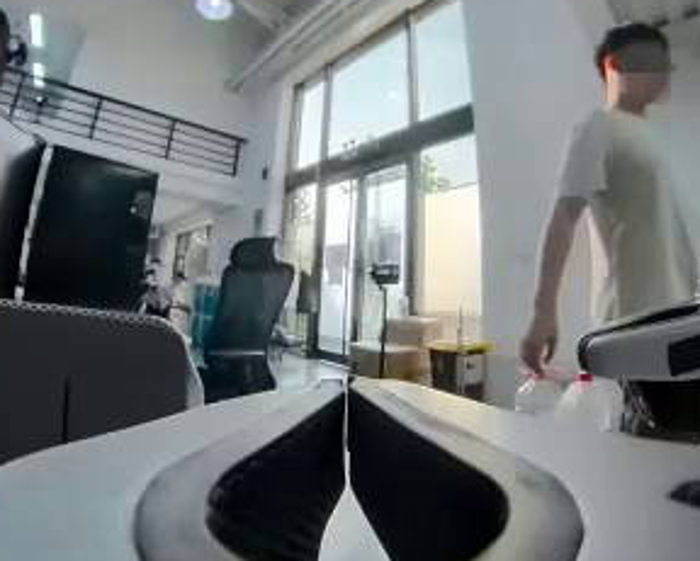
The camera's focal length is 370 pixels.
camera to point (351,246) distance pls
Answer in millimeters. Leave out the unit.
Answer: 4307
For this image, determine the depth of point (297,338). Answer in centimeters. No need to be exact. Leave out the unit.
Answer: 471
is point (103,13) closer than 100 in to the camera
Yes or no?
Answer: No
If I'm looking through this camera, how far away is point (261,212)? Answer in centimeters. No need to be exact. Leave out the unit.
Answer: 522
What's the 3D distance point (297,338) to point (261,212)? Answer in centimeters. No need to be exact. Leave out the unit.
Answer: 191
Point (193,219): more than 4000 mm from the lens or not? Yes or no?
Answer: Yes
